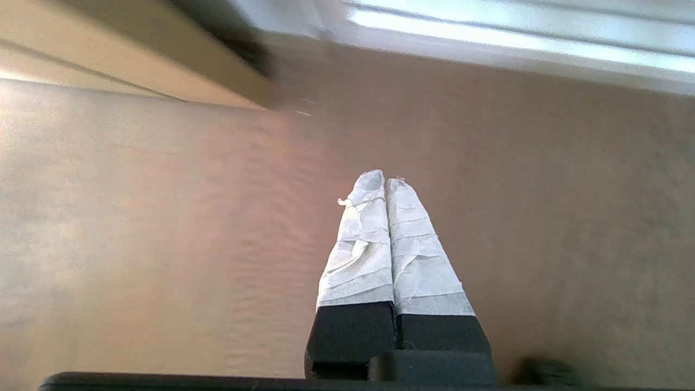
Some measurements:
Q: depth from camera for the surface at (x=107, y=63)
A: Around 35.7 centimetres
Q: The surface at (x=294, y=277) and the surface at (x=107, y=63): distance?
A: Around 41.3 centimetres
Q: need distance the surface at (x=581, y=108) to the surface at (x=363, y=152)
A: Around 36.5 centimetres
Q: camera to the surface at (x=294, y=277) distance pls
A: Around 62.9 centimetres
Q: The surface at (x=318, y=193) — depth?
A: Around 61.3 centimetres
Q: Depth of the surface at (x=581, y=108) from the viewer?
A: Around 58.1 centimetres
